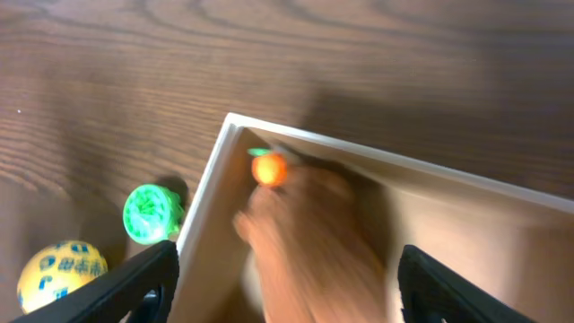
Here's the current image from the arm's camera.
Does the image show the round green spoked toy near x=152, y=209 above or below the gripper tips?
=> above
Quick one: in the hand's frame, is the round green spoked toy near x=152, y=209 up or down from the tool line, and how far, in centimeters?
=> 7.7cm down
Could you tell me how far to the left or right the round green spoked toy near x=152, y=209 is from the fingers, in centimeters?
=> 11.9cm to the left
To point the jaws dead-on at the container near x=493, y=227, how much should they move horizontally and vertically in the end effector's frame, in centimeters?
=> 14.4cm to the right, 5.4cm down
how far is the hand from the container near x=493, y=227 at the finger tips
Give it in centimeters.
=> 17.8cm
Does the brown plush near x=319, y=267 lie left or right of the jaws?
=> right
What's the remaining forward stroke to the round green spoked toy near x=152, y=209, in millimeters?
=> 146mm
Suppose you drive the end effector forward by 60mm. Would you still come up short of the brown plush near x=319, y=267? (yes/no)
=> no
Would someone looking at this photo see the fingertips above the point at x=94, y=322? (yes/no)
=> yes
